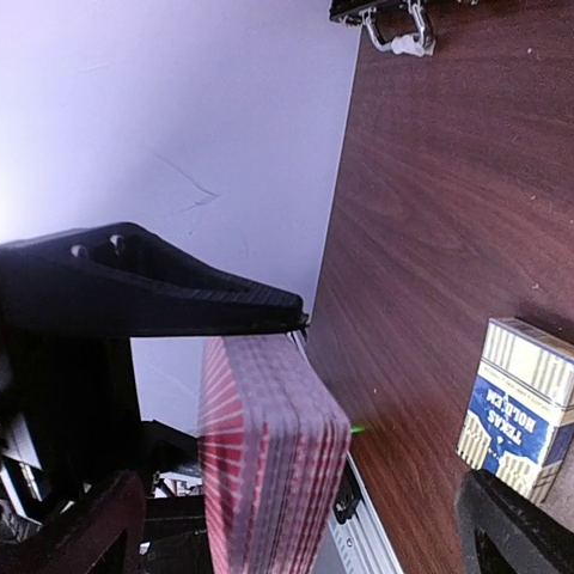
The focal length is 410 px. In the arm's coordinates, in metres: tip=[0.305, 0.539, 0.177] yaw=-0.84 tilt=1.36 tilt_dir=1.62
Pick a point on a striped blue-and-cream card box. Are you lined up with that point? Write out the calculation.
Striped blue-and-cream card box: at (533, 377)
Where the gripper would land, going straight down: (301, 501)
Gap right in the picture: about -0.046 m, ignoring height (the point only appears right of the landing spot because of the viewpoint)
Gap up in the picture: about 0.027 m
Picture right, in the arm's axes = (cos(yaw), sin(yaw)) = (cos(-0.84), sin(-0.84)) = (0.667, -0.745)
Picture up, in the arm's axes = (-sin(yaw), cos(yaw)) = (0.745, 0.667)
Move = gap right * picture right + gap up * picture up = -0.046 * (0.667, -0.745) + 0.027 * (0.745, 0.667) = (-0.011, 0.052) m
Target = tip + move = (0.305, 0.539) + (-0.011, 0.052) = (0.294, 0.591) m
Distance to move = sqrt((-0.011)^2 + 0.052^2) = 0.053 m
Lined up (within 0.02 m)? 0.053 >= 0.02, so no
